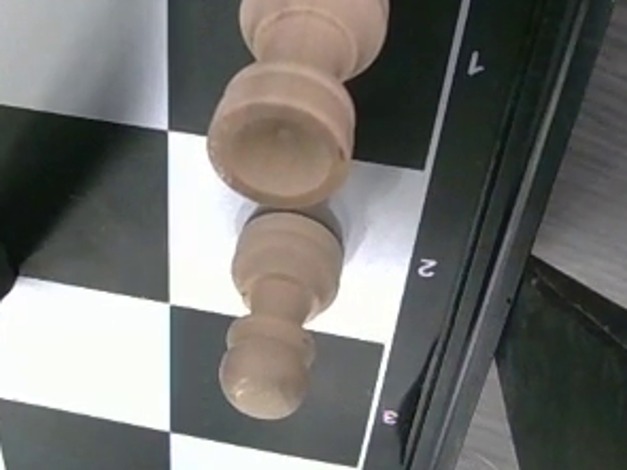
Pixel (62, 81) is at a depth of 12.3 cm.
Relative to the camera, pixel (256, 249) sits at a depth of 12.4 cm.
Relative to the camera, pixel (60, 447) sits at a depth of 18.2 cm.
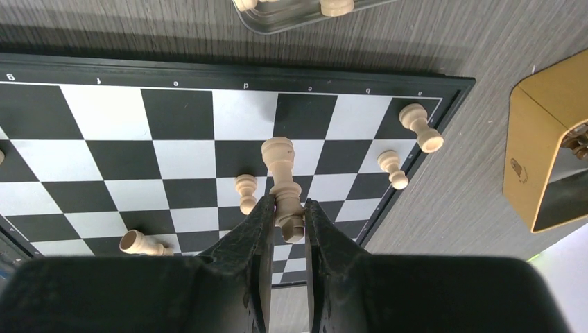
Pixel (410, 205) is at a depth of 33.2 cm.
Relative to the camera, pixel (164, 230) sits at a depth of 24.8 cm.
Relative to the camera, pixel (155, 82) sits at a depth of 15.0 cm.
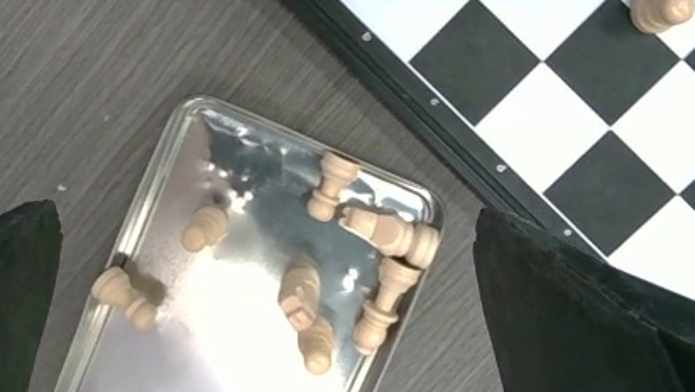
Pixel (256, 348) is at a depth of 31.7 cm.
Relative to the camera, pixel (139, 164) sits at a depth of 30.5 cm.
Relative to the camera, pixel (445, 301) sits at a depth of 31.5 cm.
